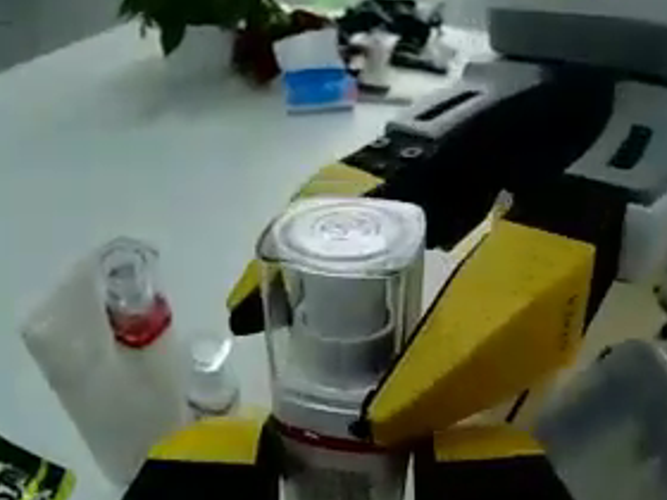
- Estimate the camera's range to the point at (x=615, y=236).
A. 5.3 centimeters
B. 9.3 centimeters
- B. 9.3 centimeters
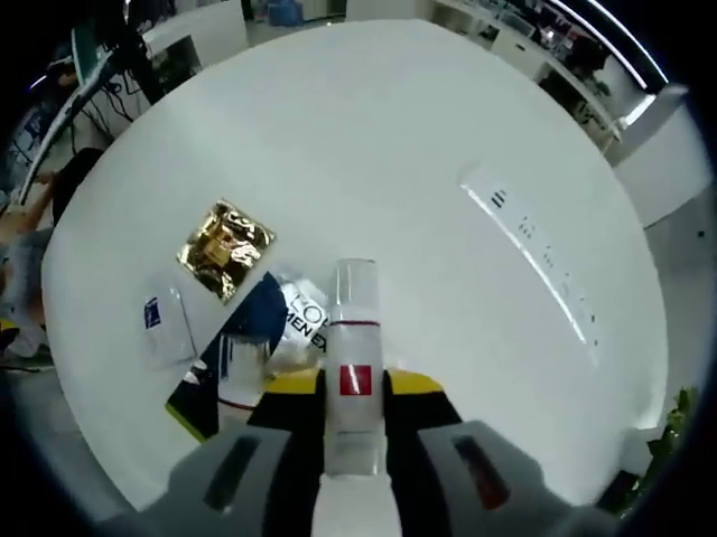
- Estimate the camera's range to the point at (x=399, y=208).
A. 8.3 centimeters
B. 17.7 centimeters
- B. 17.7 centimeters
